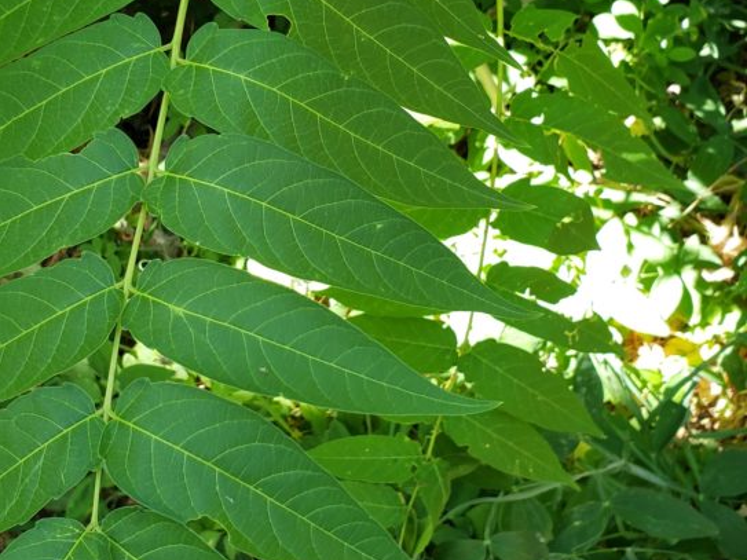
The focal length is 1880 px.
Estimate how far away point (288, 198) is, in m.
0.60
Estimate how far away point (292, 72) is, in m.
0.61
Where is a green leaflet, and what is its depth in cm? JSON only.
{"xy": [310, 226], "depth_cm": 59.2}
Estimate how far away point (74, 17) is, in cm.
64.1
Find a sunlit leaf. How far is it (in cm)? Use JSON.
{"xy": [277, 343], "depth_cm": 58.4}
